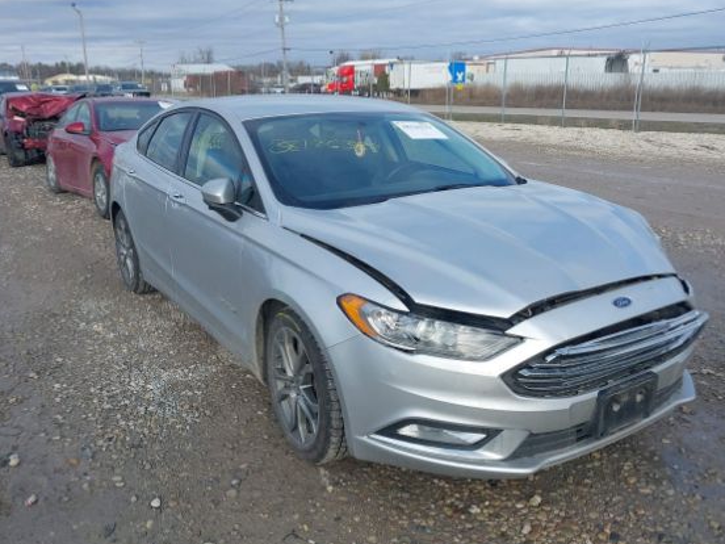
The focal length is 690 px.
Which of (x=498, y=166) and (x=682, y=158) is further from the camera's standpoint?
(x=682, y=158)

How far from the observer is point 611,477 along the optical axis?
124 inches

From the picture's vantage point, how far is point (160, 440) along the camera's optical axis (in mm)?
3515

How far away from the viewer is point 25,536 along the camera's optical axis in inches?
110

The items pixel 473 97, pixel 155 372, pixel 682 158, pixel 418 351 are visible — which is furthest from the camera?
pixel 473 97

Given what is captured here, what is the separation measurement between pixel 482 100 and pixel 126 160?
35.4 m

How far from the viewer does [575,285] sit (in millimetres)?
2691

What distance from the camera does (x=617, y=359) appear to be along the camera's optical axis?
270cm

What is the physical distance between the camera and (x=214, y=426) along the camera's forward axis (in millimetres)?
3656

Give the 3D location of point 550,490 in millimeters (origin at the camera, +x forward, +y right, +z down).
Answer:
(3066, 842, 977)

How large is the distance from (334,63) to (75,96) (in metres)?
60.5

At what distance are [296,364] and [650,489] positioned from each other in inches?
66.4

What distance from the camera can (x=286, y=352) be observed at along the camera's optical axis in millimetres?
3243

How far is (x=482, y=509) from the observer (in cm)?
296

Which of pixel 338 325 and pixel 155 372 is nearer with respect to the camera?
pixel 338 325

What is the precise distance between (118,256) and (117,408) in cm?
240

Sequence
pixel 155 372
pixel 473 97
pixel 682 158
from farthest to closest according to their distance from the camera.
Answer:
pixel 473 97
pixel 682 158
pixel 155 372

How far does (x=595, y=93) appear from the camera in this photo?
29.7m

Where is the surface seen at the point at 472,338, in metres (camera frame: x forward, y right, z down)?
(2.58, 0.41, 0.25)

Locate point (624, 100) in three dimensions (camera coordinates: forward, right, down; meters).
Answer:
(29.45, 11.28, -7.38)

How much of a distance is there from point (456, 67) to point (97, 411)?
26.8m

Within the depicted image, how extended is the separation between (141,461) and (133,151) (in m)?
2.92
